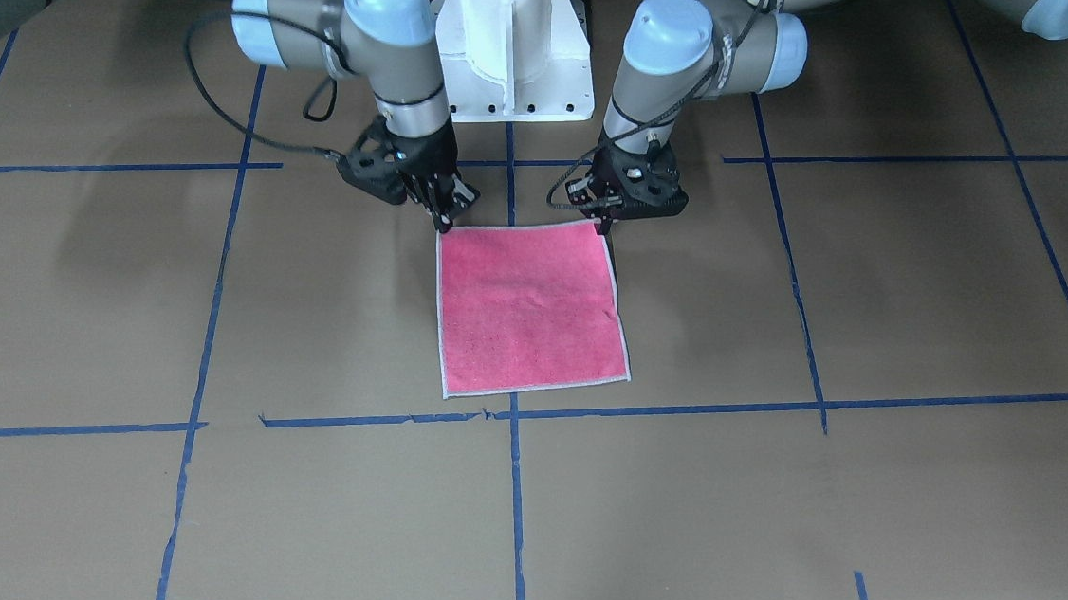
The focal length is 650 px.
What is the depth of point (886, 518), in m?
0.80
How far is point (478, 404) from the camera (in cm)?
83.7
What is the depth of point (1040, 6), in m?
0.72
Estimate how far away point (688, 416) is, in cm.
84.2
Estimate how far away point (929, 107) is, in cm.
107.5
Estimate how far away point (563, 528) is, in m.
0.78
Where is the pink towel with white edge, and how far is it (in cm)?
(528, 307), 89.3 cm
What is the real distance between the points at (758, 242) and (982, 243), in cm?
33.7
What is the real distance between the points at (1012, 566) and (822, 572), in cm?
23.3
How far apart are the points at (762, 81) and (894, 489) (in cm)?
51.7
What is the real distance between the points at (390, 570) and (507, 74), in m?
0.72
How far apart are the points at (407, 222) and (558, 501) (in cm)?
45.0
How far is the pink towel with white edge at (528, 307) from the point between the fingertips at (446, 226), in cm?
15.4
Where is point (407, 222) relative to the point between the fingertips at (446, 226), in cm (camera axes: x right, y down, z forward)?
-6.8, -1.8, 7.2
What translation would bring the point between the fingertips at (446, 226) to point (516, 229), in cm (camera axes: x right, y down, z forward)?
8.8, -0.8, 7.9
